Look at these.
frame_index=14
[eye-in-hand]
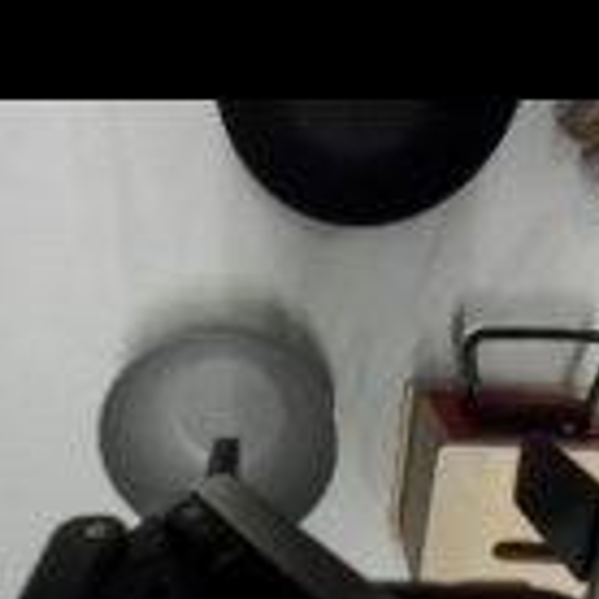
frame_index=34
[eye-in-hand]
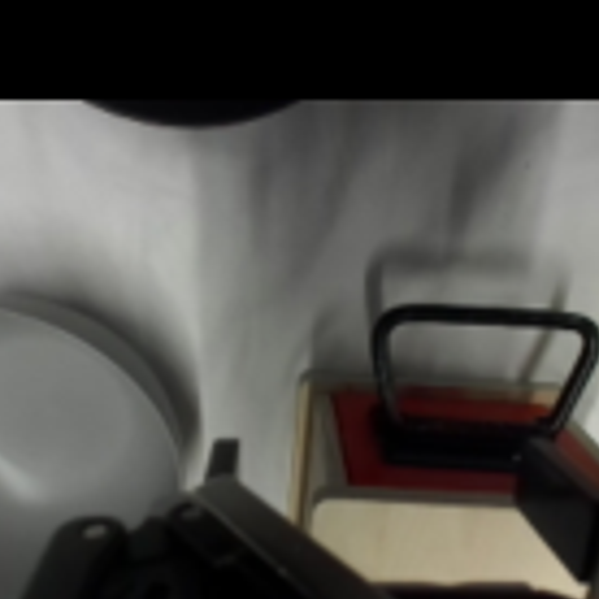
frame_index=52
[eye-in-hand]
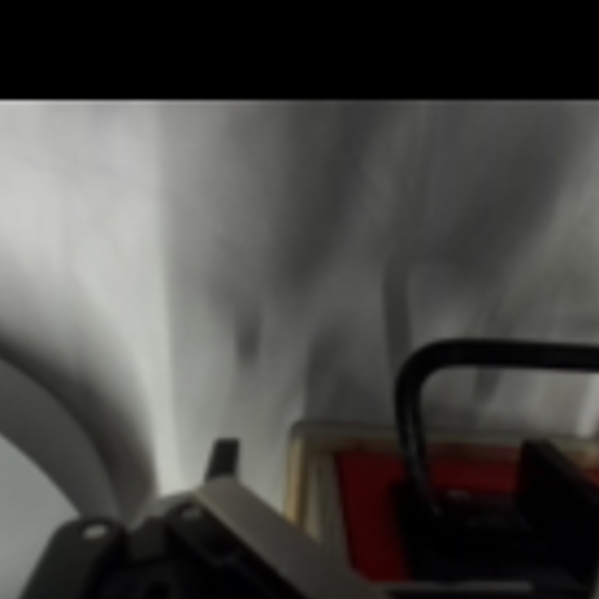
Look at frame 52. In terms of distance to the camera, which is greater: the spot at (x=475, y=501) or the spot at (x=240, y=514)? The spot at (x=475, y=501)
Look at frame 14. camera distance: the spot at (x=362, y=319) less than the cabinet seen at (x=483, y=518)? No
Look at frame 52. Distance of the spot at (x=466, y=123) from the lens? 179 millimeters
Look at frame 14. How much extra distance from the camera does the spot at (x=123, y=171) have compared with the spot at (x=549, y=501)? 267 millimeters
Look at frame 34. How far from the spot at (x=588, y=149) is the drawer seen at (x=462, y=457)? 156 millimeters
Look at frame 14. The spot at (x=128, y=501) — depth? 382 millimeters
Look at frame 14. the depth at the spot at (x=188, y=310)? 415 millimeters
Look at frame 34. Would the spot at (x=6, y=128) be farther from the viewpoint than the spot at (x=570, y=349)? No
